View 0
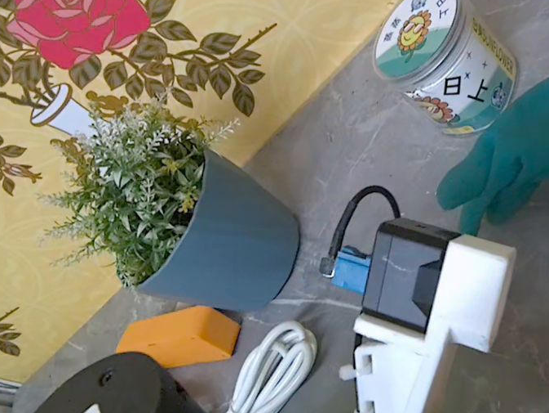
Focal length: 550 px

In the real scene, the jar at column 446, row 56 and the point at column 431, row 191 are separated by 0.108 m, point to point.
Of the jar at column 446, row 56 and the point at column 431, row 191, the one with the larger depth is the point at column 431, row 191.
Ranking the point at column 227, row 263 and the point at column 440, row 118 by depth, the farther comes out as the point at column 227, row 263.
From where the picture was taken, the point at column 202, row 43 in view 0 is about 0.622 m away.
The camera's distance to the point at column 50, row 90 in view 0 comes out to 0.650 m.
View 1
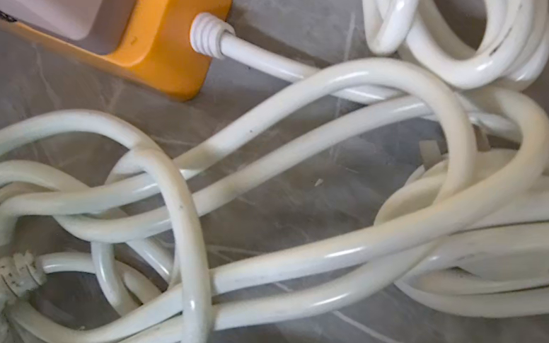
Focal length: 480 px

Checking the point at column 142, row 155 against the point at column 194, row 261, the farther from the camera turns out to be the point at column 142, row 155.
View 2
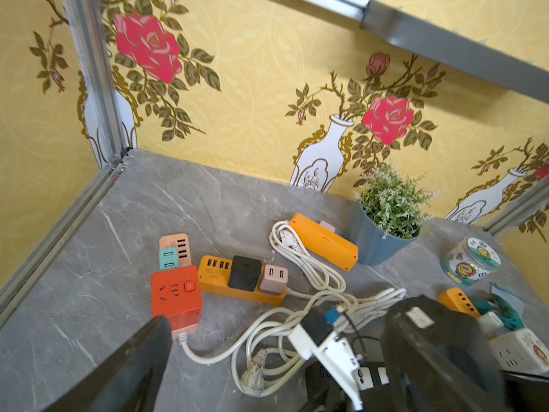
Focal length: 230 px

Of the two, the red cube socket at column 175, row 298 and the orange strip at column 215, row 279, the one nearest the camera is the red cube socket.
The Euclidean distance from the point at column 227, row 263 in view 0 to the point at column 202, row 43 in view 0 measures 0.247 m.
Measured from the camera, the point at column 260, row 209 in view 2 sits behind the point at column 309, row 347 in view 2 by 0.319 m.
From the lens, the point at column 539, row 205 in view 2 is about 0.698 m away.
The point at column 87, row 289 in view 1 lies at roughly 0.206 m from the camera.
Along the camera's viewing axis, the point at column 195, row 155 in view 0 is 0.495 m out.
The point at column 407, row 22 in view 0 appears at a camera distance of 0.407 m.
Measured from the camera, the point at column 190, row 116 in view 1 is 0.201 m away.
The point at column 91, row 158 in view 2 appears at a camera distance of 0.524 m.
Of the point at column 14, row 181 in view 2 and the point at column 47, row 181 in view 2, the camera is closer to the point at column 14, row 181 in view 2.
